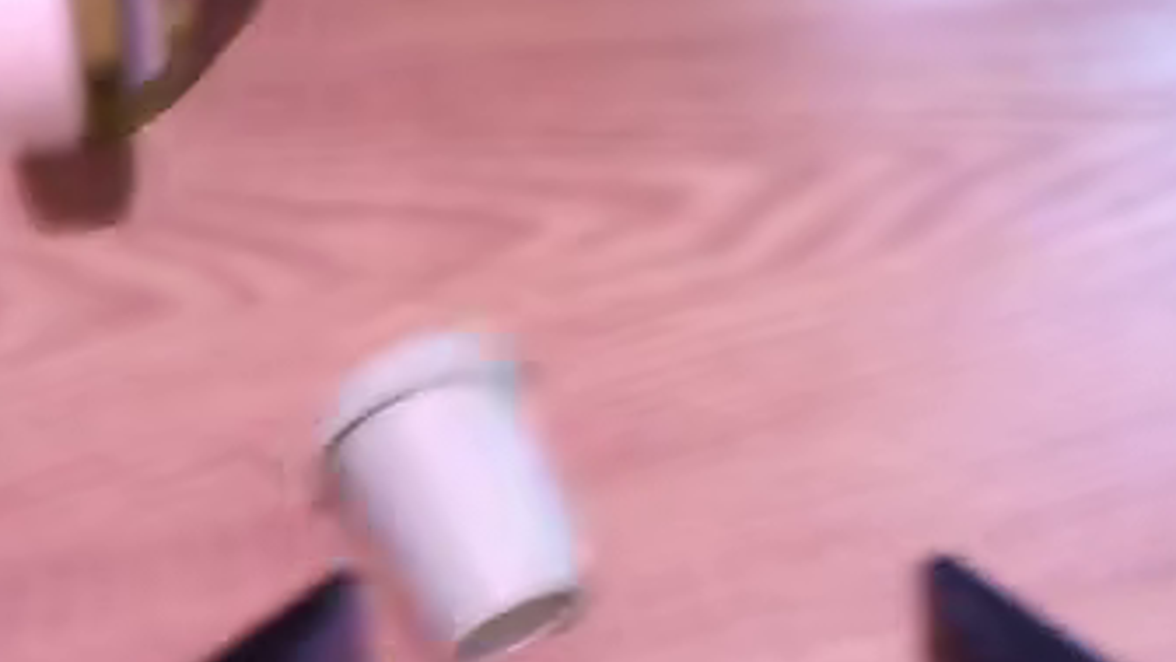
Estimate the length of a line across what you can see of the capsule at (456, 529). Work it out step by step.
True span: about 5.0 cm
Opposite edges: (389, 352), (503, 654)
Span in the image = sqrt((503 - 389)^2 + (654 - 352)^2) = 323 px
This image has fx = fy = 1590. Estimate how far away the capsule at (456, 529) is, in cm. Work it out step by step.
Depth = focal length * true span / span in the image = 1590 * 5.0 / 323 = 24.6 cm
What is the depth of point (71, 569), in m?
0.25
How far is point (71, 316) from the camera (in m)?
0.29
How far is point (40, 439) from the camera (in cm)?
26.7
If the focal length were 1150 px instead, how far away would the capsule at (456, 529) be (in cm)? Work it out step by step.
Depth = focal length * true span / span in the image = 1150 * 5.0 / 323 = 17.8 cm
